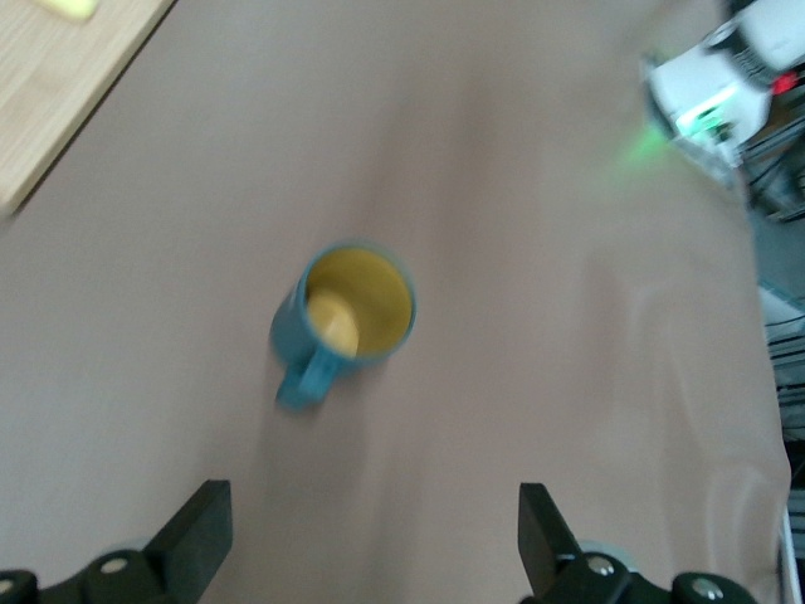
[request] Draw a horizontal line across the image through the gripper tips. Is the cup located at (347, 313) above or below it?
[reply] above
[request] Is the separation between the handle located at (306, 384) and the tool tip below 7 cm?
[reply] no
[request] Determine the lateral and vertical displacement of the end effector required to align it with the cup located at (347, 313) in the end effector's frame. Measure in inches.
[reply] 1.5 in left, 1.5 in up
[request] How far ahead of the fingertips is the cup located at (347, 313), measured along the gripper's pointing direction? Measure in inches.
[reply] approx. 9.1 in
